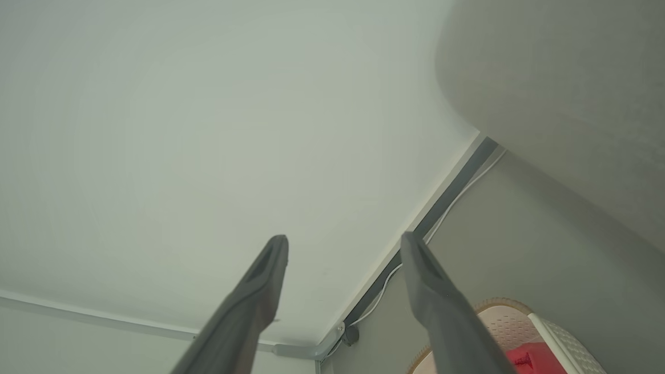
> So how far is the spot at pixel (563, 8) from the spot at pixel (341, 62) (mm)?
419
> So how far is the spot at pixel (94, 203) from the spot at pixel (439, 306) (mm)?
822
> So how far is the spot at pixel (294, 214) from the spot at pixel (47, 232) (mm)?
602
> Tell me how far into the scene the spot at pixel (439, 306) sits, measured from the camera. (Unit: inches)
2.9
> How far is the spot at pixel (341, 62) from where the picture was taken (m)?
0.582
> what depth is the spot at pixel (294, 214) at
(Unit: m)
0.745
